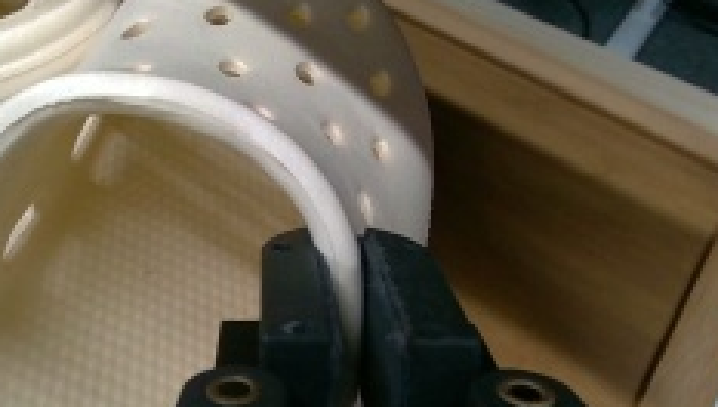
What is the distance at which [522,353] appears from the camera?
0.775 feet

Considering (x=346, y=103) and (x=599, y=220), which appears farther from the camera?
(x=599, y=220)

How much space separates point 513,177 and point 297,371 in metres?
0.230

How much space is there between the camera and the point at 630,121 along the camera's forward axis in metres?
0.325

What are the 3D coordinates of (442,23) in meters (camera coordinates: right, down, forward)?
(0.041, -0.093, 0.358)

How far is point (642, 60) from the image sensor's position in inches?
67.76

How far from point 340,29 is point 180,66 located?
0.196 ft

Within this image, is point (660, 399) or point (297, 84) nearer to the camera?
point (297, 84)

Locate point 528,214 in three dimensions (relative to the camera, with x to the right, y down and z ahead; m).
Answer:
(0.067, 0.005, 0.280)

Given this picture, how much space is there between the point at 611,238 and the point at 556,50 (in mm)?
155

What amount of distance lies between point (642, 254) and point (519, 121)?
80 mm

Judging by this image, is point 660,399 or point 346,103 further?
point 660,399

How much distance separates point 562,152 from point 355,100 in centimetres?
16.8

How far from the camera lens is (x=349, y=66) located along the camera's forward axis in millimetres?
170

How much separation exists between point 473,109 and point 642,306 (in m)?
0.114

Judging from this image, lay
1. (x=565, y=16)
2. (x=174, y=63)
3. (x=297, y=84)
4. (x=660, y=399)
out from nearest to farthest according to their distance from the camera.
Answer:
1. (x=174, y=63)
2. (x=297, y=84)
3. (x=660, y=399)
4. (x=565, y=16)

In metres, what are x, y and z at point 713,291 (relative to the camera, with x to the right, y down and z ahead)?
(0.129, 0.033, 0.264)

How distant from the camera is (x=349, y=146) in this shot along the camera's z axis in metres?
0.149

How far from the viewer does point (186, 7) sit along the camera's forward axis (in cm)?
15.8

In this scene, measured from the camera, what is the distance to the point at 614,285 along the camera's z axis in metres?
0.263

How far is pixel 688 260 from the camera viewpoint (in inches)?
10.89

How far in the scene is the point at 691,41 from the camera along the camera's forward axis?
5.935 feet

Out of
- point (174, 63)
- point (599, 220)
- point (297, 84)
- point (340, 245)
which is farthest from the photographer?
point (599, 220)
